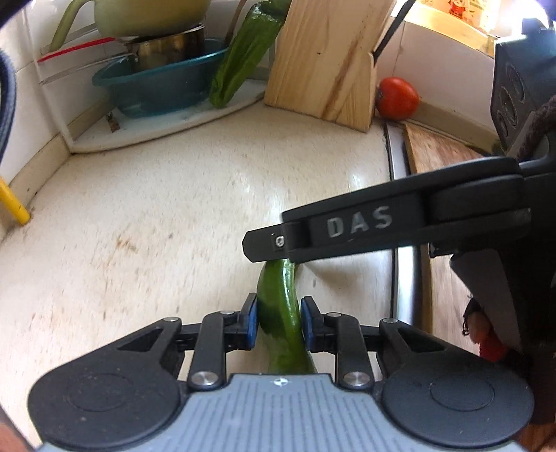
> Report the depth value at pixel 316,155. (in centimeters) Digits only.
27.5
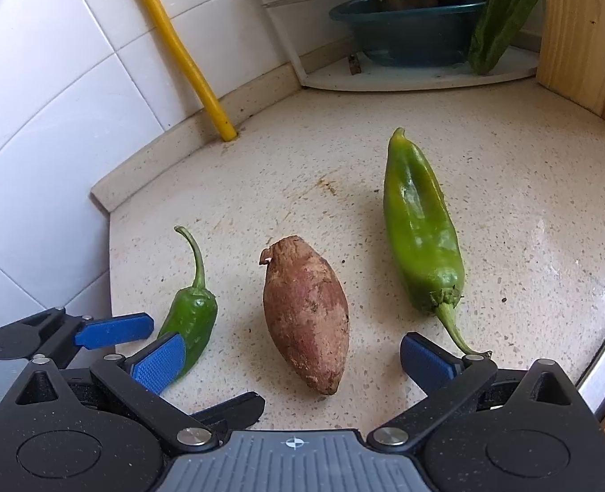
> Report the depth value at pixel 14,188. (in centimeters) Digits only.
30.6
